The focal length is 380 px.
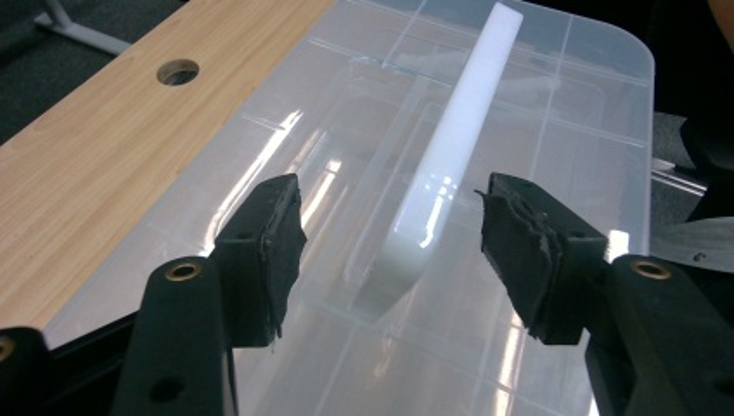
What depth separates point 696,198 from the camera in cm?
118.3

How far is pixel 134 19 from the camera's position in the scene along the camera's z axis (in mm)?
1554

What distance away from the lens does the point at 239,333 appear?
0.274 feet

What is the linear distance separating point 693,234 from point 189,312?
50.7cm

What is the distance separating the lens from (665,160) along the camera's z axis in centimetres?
124.3

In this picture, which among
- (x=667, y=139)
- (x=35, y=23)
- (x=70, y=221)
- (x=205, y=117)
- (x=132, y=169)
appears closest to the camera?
(x=70, y=221)

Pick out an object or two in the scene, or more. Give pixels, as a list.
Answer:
- white handle (449, 148)

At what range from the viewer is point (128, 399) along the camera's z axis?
0.155 feet

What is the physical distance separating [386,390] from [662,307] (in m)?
0.23

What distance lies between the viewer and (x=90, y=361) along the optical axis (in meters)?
0.07

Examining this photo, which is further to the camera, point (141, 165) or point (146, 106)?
point (146, 106)

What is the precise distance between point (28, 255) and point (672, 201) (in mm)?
1523

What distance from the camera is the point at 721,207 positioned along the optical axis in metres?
0.41

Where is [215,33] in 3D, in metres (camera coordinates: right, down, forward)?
(-0.198, -0.229, 0.491)

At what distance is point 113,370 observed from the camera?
0.215 feet

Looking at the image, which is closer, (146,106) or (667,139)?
(146,106)

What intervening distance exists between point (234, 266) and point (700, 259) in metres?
0.47

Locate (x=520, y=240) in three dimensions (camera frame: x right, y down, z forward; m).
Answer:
(0.038, 0.008, 0.091)
